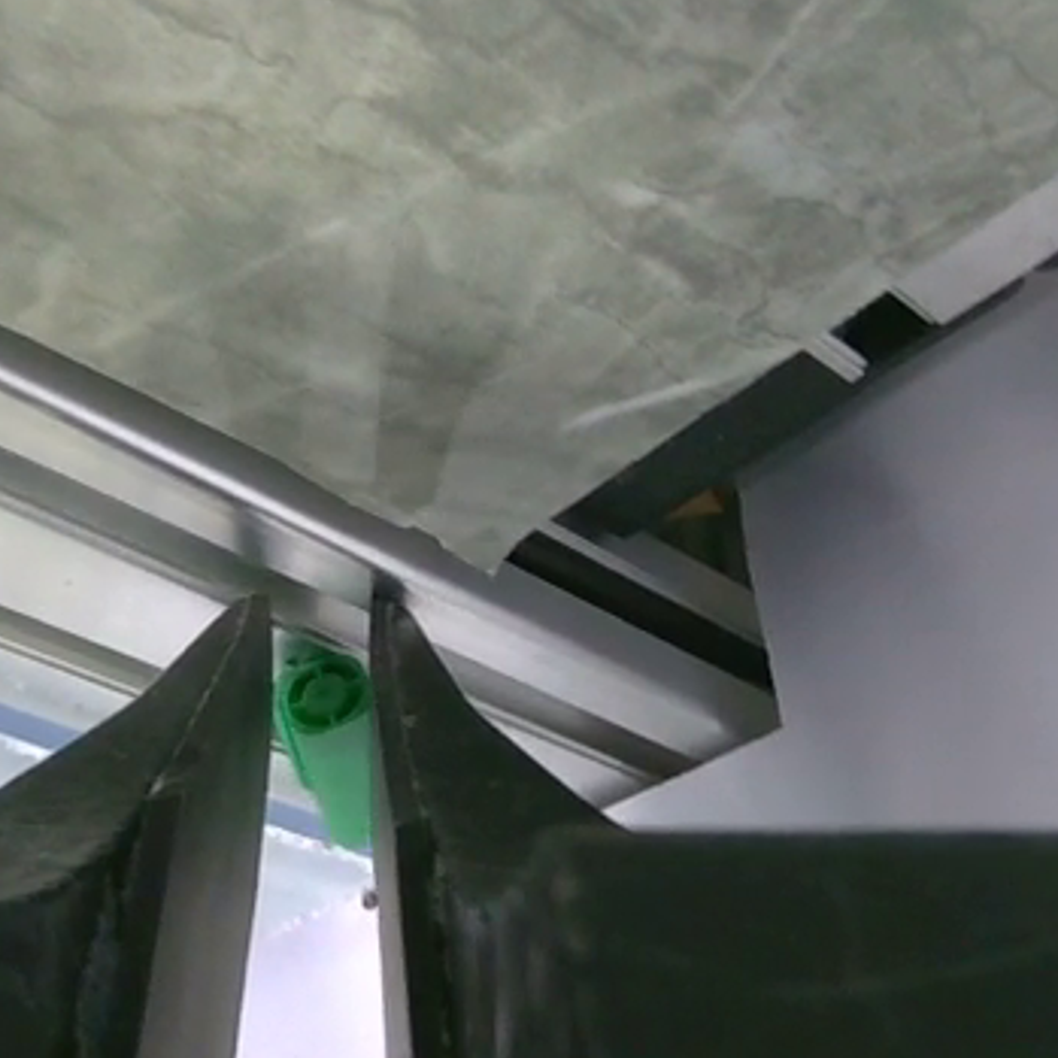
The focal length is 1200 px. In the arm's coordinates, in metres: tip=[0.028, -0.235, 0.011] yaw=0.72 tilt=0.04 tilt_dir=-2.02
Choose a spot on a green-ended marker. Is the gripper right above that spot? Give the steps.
Green-ended marker: pixel (319, 683)
Spot straight below the gripper: (312, 608)
Offset right in the image ≈ 0.001 m
Offset up in the image ≈ -0.014 m
Image right, in the arm's axes = (cos(yaw), sin(yaw)) = (cos(0.72), sin(0.72)) = (0.752, 0.659)
Image up, in the arm's axes = (-sin(yaw), cos(yaw)) = (-0.659, 0.752)
Move = offset right × image right + offset up × image up = 0.001 × (0.752, 0.659) + (-0.014) × (-0.659, 0.752) = (0.010, -0.010) m
New position = tip + move = (0.028, -0.235) + (0.010, -0.010) = (0.038, -0.245) m
Distance to move = √(0.010² + (-0.010)²) = 0.014 m
Lined up (within 0.02 m)? 0.014 < 0.02, so yes
